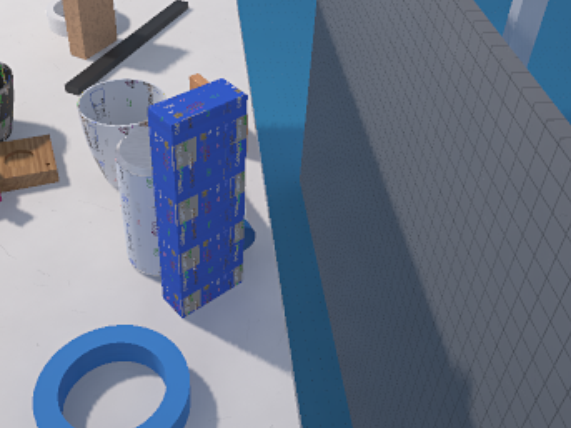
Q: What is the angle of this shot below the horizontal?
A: About 43°
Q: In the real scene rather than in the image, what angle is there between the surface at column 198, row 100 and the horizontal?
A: About 0°
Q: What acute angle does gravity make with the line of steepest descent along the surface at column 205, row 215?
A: About 0°
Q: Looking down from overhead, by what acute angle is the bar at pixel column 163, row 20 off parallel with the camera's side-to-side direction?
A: About 68°
